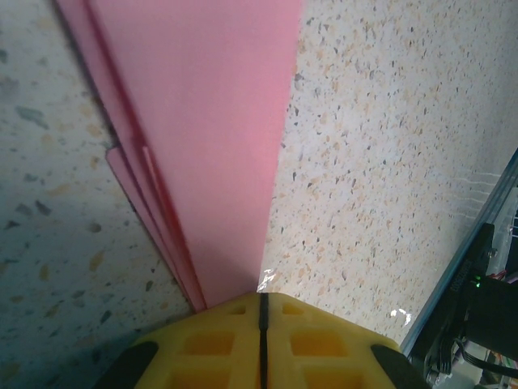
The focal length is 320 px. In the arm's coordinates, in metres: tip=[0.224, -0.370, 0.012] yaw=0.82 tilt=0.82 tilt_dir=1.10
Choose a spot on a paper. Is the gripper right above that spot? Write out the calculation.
Paper: pixel (202, 121)
Where the gripper would land: (255, 305)
Error right in the picture ~ -0.017 m
Error up in the picture ~ 0.054 m
Picture right, in the arm's axes = (cos(yaw), sin(yaw)) = (cos(0.82), sin(0.82)) = (0.682, 0.731)
Picture up, in the arm's axes = (-sin(yaw), cos(yaw)) = (-0.731, 0.682)
Move = error right * picture right + error up * picture up = -0.017 * (0.682, 0.731) + 0.054 * (-0.731, 0.682) = (-0.051, 0.024) m
Goal = tip + move = (0.224, -0.370) + (-0.051, 0.024) = (0.173, -0.346) m
Distance to move = sqrt((-0.051)**2 + 0.024**2) = 0.056 m
Lined up (within 0.02 m)? 0.056 >= 0.02, so no
